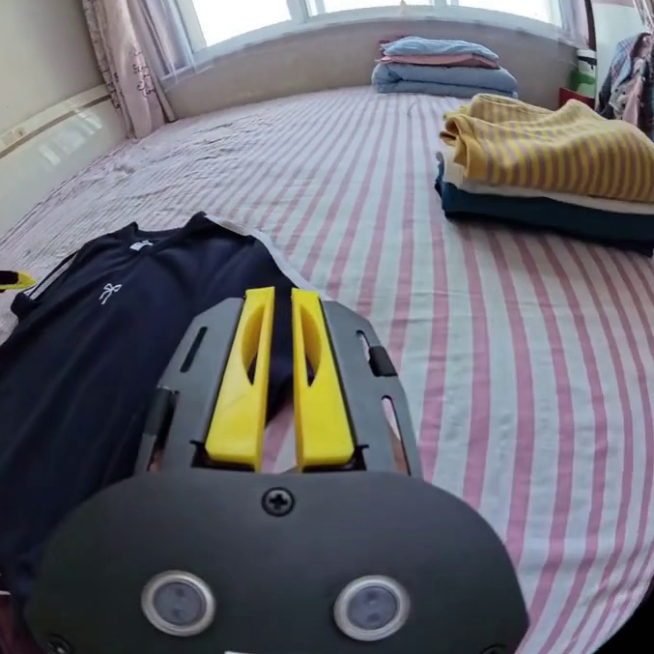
The 3D distance between pixel 359,84 and pixel 271,422 comes to 1708 millimeters.
When pixel 95,370 and pixel 359,84 are compared by distance to the camera, the closer is pixel 95,370.
The range from the camera to pixel 454,228 is 315 millimeters.
Looking at pixel 516,283 and pixel 271,422, the camera sits closer to pixel 271,422.
From the viewpoint of this photo, pixel 118,247 is 394 millimeters away.
